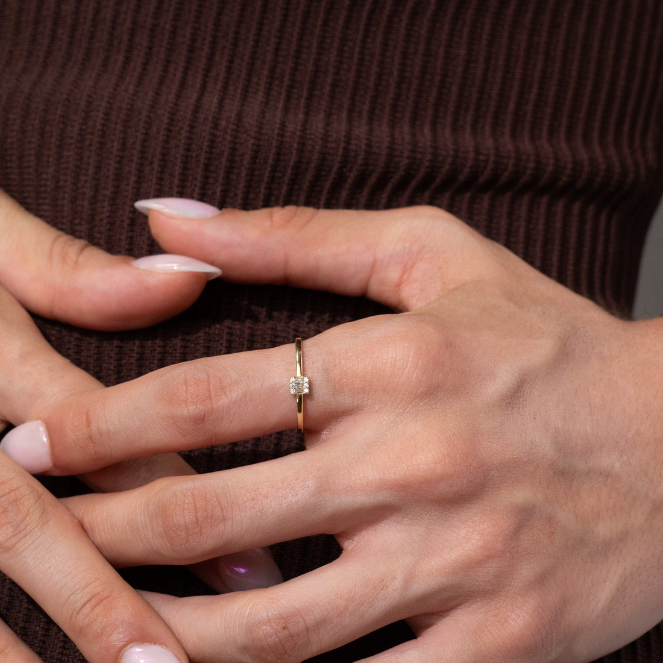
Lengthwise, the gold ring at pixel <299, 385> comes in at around 0.019 m.
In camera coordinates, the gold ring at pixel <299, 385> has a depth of 0.186 m.
